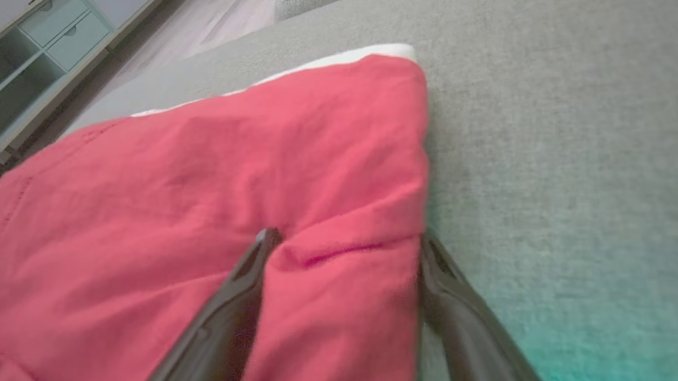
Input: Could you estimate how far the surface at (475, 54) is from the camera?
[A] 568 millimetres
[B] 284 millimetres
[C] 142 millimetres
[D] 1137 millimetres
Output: C
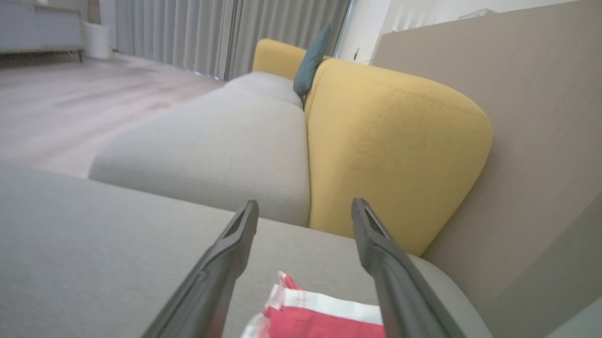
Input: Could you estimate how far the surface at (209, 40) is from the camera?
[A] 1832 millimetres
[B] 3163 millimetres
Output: B
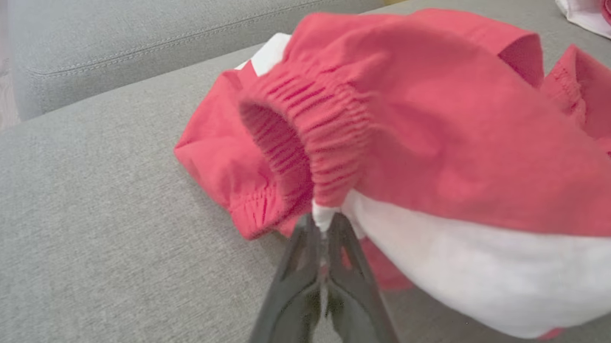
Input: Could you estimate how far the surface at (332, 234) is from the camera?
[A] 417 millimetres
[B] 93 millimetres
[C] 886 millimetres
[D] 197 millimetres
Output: B
